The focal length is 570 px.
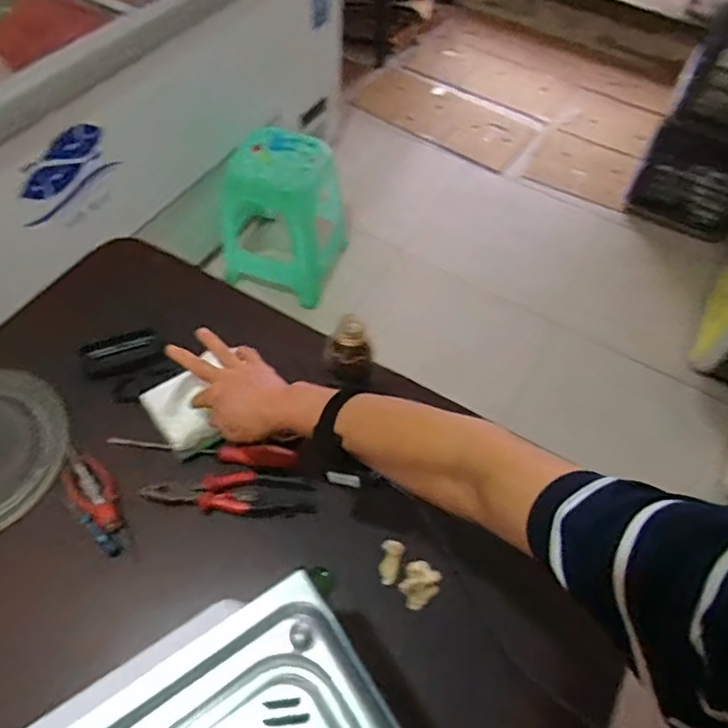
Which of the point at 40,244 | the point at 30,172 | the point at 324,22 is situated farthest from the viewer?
the point at 324,22

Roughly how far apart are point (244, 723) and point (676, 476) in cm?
192.5

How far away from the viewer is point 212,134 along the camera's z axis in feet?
4.953

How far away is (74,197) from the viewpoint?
1333 millimetres

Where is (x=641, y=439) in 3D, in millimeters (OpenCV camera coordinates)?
(952, 258, 1964)

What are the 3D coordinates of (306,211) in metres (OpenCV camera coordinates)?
(-0.165, -0.436, 1.635)

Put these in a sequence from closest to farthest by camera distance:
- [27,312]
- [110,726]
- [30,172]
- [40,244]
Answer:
[110,726], [27,312], [30,172], [40,244]

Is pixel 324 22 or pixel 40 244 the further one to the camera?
pixel 324 22

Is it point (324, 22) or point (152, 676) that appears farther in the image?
point (324, 22)

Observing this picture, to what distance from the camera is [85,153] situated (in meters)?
1.291

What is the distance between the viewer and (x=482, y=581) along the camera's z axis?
0.707m

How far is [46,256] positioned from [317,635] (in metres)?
1.258

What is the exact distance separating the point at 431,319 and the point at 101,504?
144.9cm

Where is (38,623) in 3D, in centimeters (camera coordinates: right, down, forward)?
(-47.9, 38.2, 84.2)

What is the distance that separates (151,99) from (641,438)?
1816 millimetres

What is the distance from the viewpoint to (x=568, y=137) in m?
2.480

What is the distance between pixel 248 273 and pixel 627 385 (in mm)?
1308

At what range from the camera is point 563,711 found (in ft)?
2.103

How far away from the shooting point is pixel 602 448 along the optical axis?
6.585 ft

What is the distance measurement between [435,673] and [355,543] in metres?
0.170

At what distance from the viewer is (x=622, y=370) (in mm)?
1925

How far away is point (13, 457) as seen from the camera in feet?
2.455

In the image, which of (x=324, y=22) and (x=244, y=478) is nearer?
(x=244, y=478)
